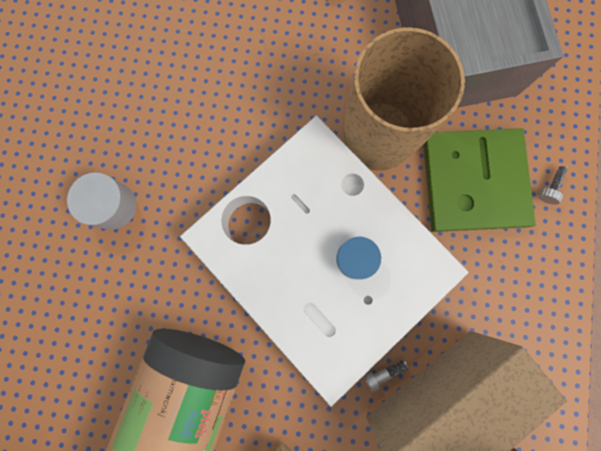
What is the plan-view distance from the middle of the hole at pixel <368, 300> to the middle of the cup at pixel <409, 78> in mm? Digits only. 119
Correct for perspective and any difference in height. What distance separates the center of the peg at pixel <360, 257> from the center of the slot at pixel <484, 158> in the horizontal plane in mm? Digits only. 120
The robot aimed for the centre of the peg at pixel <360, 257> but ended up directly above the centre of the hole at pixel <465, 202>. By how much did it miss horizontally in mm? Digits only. 90
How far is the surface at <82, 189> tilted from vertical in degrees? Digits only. 90
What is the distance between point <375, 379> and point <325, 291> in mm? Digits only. 68
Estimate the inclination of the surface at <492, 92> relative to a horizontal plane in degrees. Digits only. 90
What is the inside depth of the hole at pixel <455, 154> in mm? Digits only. 3
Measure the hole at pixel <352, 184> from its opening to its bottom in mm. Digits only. 9
